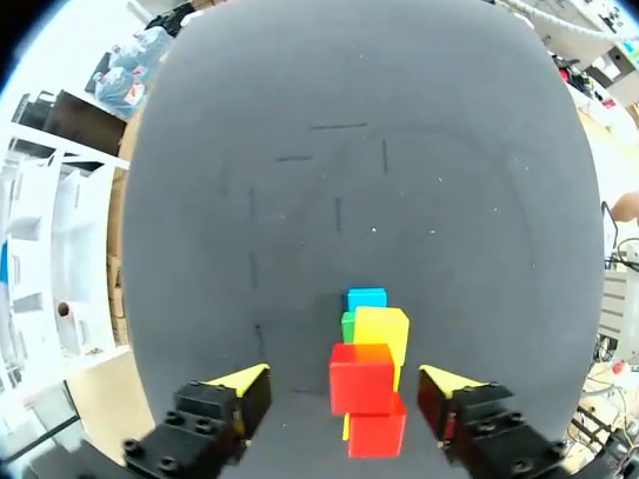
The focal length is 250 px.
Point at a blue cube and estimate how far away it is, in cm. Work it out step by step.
Position in the image: (359, 295)
Opposite edges: (347, 300), (386, 298)
Apparent span = √((386 − 347)² + (300 − 298)²) = 39 px
Physical span ≈ 3.1 cm
Distance from the camera = focal length × physical span / apparent span = 250 × 3.1 / 39 = 19.9 cm
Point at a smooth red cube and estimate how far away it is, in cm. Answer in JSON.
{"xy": [361, 368], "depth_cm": 10.8}
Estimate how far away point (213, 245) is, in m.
0.23
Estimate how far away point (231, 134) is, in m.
0.22
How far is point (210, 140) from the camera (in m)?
0.22
